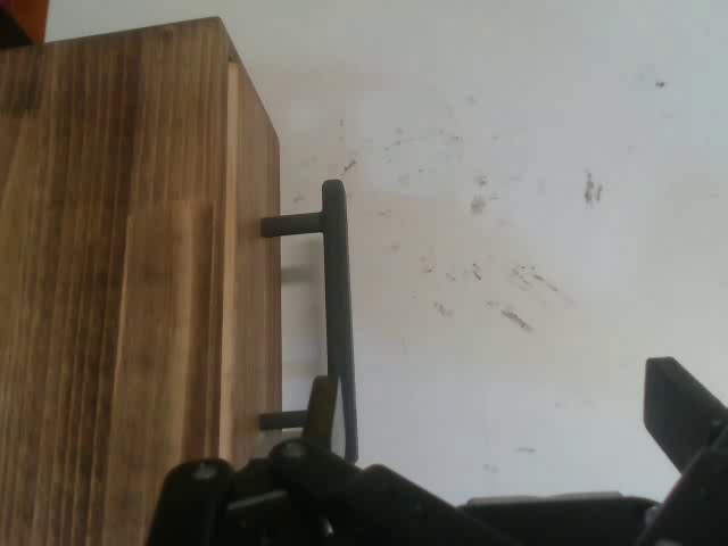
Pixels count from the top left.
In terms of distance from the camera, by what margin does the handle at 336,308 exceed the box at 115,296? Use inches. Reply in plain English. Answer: That's about 2.6 inches.
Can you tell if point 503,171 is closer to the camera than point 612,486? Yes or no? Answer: No.
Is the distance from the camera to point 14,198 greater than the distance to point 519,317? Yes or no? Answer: No.
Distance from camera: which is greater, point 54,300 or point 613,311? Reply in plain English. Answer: Point 613,311 is the farther one.
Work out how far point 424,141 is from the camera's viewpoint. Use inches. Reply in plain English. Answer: Maybe 20.8 inches.
